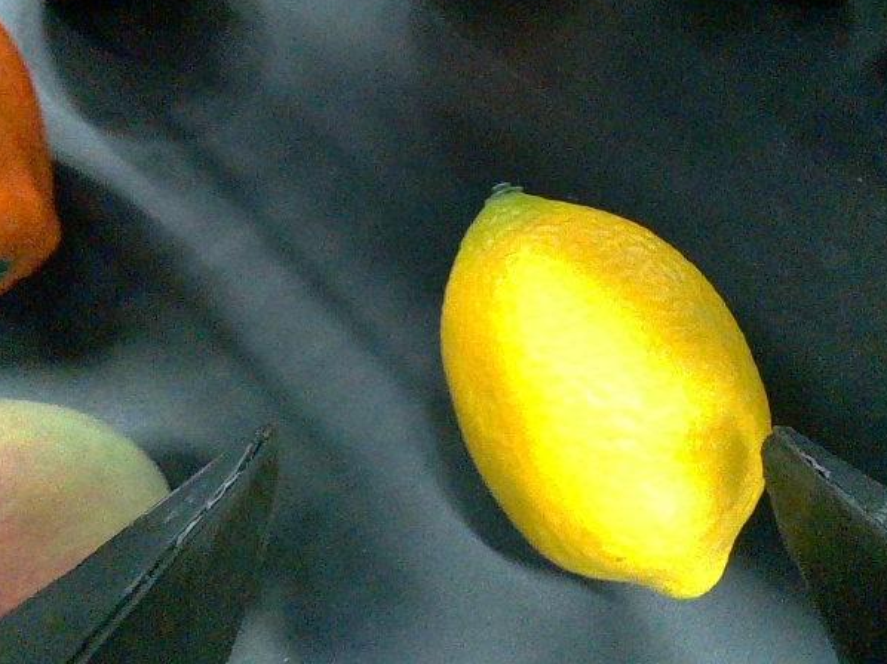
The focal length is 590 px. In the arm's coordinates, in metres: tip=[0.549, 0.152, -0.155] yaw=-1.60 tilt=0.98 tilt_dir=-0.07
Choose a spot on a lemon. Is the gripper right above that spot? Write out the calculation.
Lemon: pixel (602, 389)
Going straight down, the gripper lands at: (506, 461)
Offset right in the image ≈ 0.016 m
Offset up in the image ≈ 0.010 m
Image right, in the arm's axes = (cos(yaw), sin(yaw)) = (cos(-1.60), sin(-1.60)) = (-0.029, -1.000)
Image up, in the arm's axes = (-sin(yaw), cos(yaw)) = (1.000, -0.029)
Move = offset right × image right + offset up × image up = 0.016 × (-0.029, -1.000) + 0.010 × (1.000, -0.029) = (0.010, -0.016) m
Goal = tip + move = (0.549, 0.152) + (0.010, -0.016) = (0.559, 0.136) m
Distance to move = √(0.010² + (-0.016)²) = 0.019 m
Lined up (within 0.02 m)? 0.019 < 0.02, so yes
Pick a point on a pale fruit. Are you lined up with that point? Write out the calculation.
Pale fruit: pixel (54, 503)
Going straight down, the gripper lands at: (506, 461)
Offset right in the image ≈ -0.081 m
Offset up in the image ≈ -0.009 m
Image right, in the arm's axes = (cos(yaw), sin(yaw)) = (cos(-1.60), sin(-1.60)) = (-0.029, -1.000)
Image up, in the arm's axes = (-sin(yaw), cos(yaw)) = (1.000, -0.029)
Move = offset right × image right + offset up × image up = -0.081 × (-0.029, -1.000) + (-0.009) × (1.000, -0.029) = (-0.007, 0.081) m
Goal = tip + move = (0.549, 0.152) + (-0.007, 0.081) = (0.542, 0.233) m
Distance to move = √((-0.007)² + 0.081²) = 0.081 m
Lined up (within 0.02 m)? 0.081 ≥ 0.02, so no
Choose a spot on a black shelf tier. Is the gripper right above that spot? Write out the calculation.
Black shelf tier: pixel (292, 249)
Going straight down, the gripper lands at: (506, 461)
Offset right in the image ≈ -0.059 m
Offset up in the image ≈ 0.074 m
Image right, in the arm's axes = (cos(yaw), sin(yaw)) = (cos(-1.60), sin(-1.60)) = (-0.029, -1.000)
Image up, in the arm's axes = (-sin(yaw), cos(yaw)) = (1.000, -0.029)
Move = offset right × image right + offset up × image up = -0.059 × (-0.029, -1.000) + 0.074 × (1.000, -0.029) = (0.076, 0.057) m
Goal = tip + move = (0.549, 0.152) + (0.076, 0.057) = (0.625, 0.209) m
Distance to move = √(0.076² + 0.057²) = 0.095 m
Lined up (within 0.02 m)? 0.095 ≥ 0.02, so no
